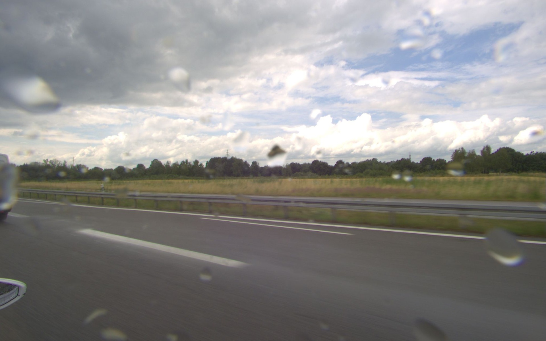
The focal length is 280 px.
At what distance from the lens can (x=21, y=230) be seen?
8.26 meters

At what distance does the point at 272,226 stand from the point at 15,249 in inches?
245

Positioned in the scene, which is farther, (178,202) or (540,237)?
(178,202)

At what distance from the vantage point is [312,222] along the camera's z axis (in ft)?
33.8

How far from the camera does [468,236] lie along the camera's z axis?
7657 millimetres

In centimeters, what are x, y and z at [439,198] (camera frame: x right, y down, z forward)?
(1008, 135, 1695)

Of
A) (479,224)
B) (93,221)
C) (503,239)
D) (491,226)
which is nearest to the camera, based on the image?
(503,239)

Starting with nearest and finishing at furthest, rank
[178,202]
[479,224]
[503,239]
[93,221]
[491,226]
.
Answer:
1. [503,239]
2. [479,224]
3. [491,226]
4. [93,221]
5. [178,202]

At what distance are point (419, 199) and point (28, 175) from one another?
63.2 feet

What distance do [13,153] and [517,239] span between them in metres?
15.8

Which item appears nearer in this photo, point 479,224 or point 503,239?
point 503,239

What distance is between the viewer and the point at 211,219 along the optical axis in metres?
10.7

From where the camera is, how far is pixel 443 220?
10.4 meters

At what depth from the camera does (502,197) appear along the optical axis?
53.3 ft

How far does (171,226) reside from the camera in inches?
353

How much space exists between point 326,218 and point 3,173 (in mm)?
11288

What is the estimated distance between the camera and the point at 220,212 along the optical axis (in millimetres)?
13111

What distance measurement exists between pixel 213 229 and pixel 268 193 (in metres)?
15.5

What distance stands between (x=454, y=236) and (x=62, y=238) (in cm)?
1032

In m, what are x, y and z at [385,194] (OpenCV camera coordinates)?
(7.84, 1.28, 19.44)

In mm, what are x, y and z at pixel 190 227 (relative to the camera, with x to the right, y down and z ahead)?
(-2680, 1604, 8996)

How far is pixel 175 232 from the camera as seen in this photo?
7917 millimetres
